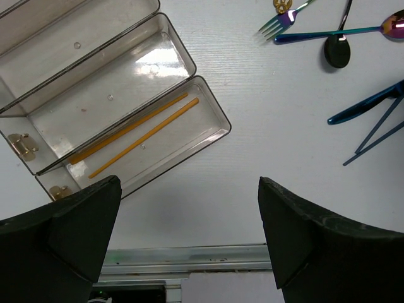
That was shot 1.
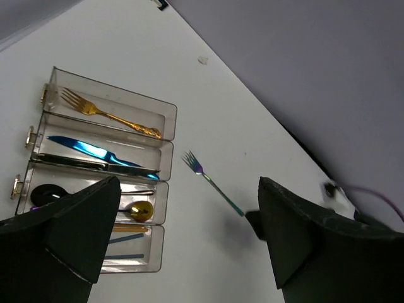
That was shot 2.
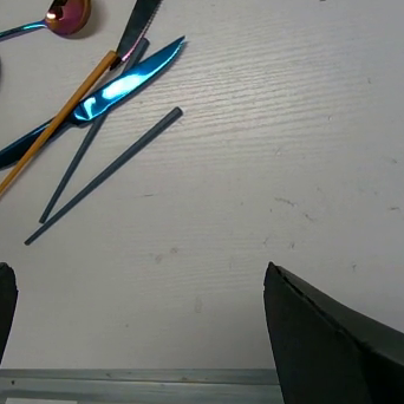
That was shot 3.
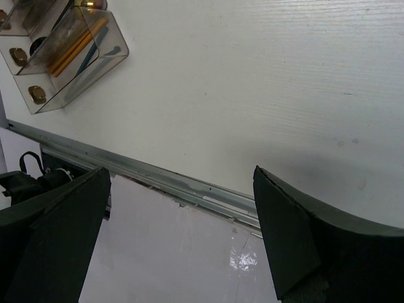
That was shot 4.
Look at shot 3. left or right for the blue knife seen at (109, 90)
Left, as far as I can tell.

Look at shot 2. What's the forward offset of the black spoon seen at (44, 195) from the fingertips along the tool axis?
It's 11 cm.

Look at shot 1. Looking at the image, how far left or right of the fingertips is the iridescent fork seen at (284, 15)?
Approximately 12 cm to the right.

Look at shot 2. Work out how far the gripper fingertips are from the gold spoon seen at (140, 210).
Distance is 35 cm.

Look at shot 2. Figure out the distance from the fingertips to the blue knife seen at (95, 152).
roughly 37 cm

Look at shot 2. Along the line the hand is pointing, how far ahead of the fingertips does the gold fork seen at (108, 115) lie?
Looks like 29 cm.

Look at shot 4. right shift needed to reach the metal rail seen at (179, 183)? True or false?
false

